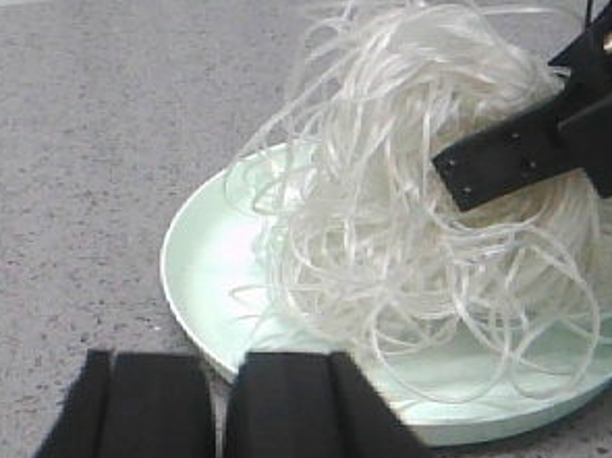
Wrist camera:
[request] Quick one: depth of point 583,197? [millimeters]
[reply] 332 millimeters.
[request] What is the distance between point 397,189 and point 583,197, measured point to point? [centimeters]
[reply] 5.8 centimeters.
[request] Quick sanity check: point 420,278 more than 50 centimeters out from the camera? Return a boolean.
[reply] False
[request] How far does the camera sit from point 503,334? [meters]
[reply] 0.339 meters.
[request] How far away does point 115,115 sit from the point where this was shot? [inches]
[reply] 21.1 inches.
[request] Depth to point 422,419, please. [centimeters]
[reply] 32.3 centimeters.
